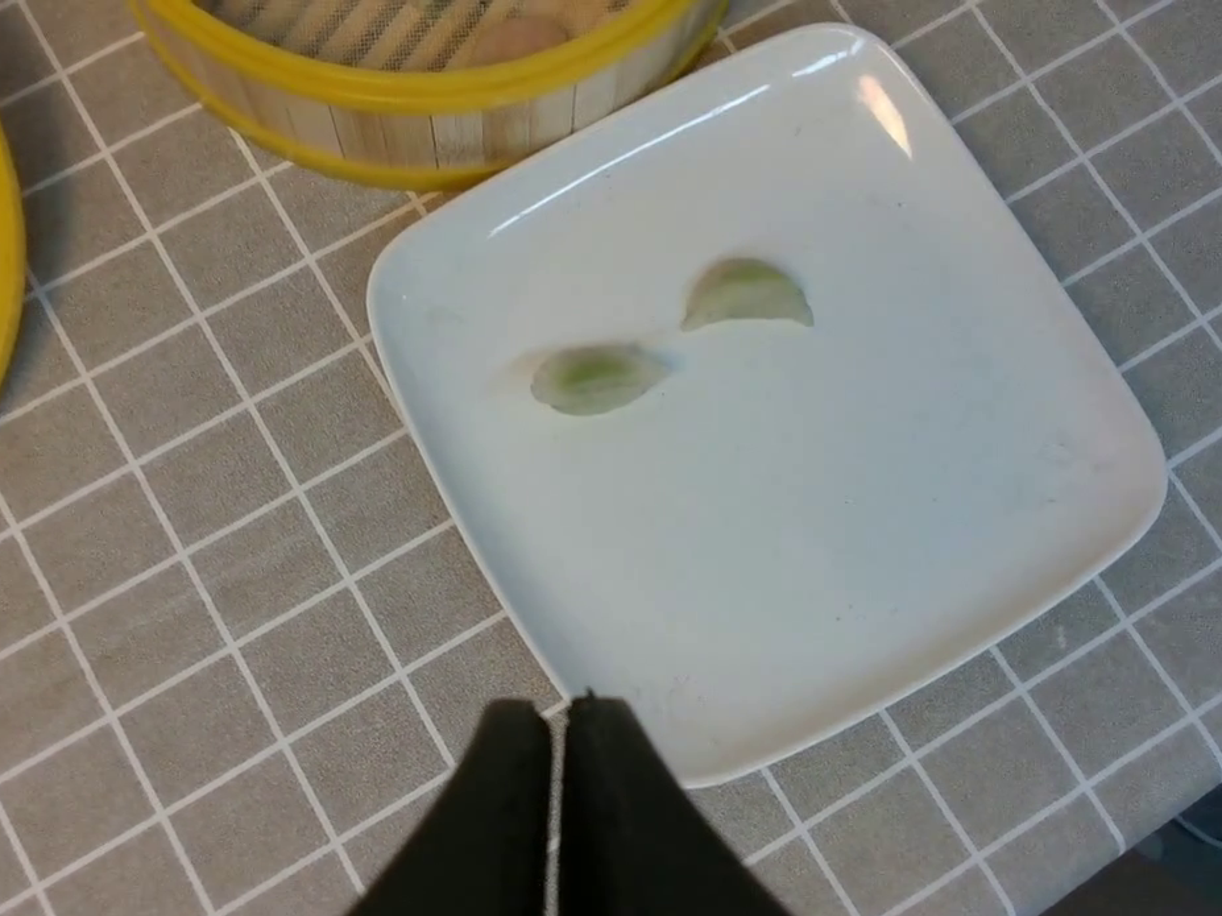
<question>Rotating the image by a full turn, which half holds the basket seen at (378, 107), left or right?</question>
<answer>left</answer>
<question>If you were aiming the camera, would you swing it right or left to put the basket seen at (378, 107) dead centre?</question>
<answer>left</answer>
